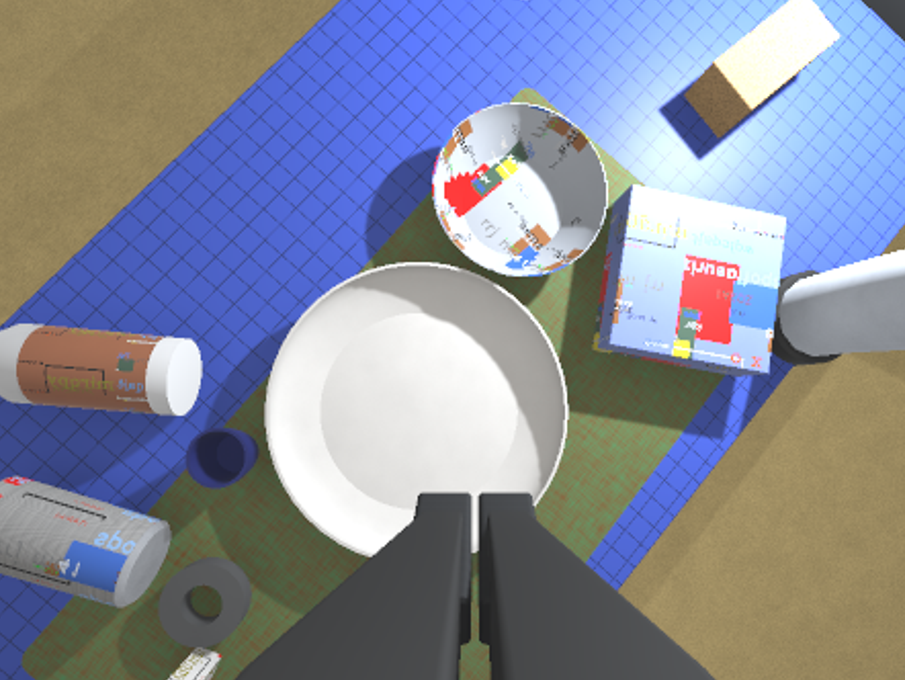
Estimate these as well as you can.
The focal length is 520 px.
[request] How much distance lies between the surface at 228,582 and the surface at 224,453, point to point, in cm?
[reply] 10
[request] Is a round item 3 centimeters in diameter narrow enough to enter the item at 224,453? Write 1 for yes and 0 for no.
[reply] 1
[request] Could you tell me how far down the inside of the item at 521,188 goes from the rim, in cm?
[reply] 4
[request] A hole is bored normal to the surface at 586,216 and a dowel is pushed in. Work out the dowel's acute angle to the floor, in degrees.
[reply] 38
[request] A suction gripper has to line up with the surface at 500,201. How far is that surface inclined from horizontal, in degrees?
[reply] 0
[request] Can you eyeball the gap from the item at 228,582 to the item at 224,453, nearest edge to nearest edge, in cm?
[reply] 7
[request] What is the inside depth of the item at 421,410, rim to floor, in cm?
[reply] 3
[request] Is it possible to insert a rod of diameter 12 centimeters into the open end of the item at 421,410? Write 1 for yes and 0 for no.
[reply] 1
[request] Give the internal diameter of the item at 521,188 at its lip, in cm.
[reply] 15
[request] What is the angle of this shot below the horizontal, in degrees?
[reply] 82
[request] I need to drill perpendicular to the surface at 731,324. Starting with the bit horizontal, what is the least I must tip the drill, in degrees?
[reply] 90
